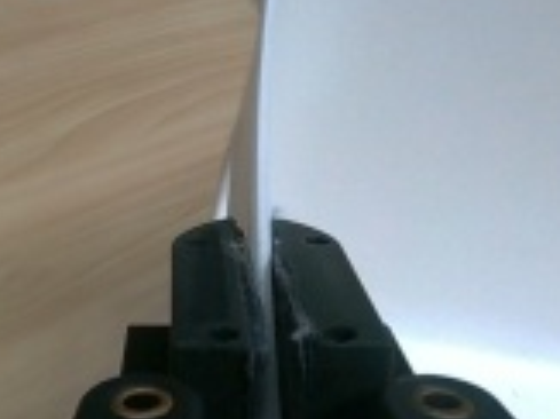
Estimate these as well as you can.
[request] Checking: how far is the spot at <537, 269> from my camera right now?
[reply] It's about 0.26 m away.
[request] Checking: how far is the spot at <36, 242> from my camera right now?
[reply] It's about 0.27 m away.
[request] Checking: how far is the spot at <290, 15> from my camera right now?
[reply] It's about 0.20 m away.
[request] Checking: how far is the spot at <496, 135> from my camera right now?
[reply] It's about 0.23 m away.
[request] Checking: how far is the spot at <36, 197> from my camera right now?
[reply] It's about 0.29 m away.
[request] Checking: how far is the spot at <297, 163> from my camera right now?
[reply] It's about 0.22 m away.
